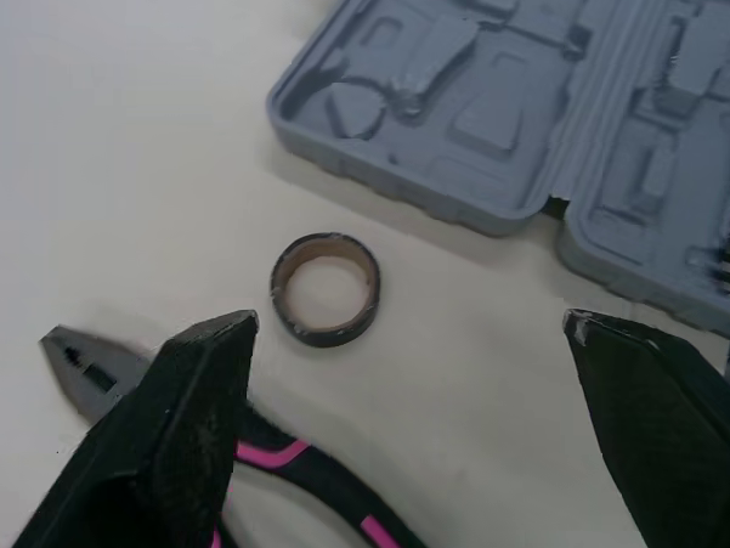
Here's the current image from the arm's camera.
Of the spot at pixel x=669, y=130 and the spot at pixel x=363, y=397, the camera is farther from the spot at pixel x=669, y=130.
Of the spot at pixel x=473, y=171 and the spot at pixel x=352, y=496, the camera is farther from the spot at pixel x=473, y=171.
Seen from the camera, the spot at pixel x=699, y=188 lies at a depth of one hundred ninety-five millimetres.
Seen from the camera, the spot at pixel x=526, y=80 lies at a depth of two hundred twenty-one millimetres.
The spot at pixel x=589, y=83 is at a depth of two hundred millimetres.
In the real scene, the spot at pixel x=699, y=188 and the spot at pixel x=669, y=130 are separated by thirty-one millimetres, point to point.
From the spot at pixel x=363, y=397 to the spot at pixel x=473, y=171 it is one hundred three millimetres.
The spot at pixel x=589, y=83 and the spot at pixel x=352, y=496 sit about one hundred eighty-six millimetres from each other.
